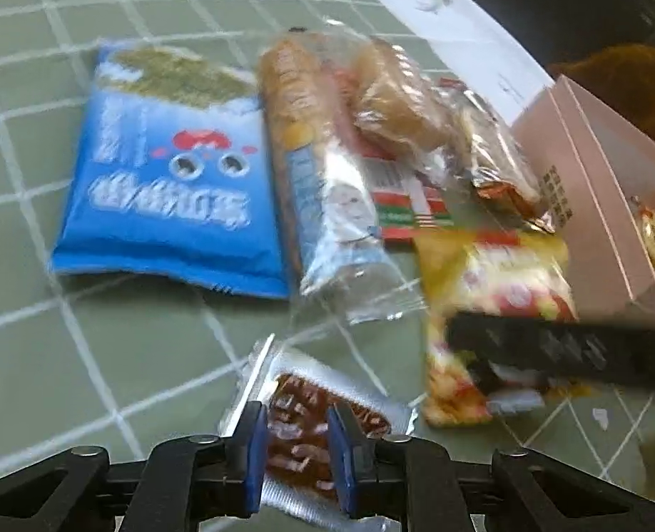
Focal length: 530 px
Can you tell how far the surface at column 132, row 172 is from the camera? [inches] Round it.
8 in
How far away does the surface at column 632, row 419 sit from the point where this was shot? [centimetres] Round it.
28 cm
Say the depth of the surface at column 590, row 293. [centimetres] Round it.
29 cm
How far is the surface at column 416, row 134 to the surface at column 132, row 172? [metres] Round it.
0.14 m
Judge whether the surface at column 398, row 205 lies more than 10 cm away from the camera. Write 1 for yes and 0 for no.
1
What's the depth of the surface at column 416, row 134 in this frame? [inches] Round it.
10 in
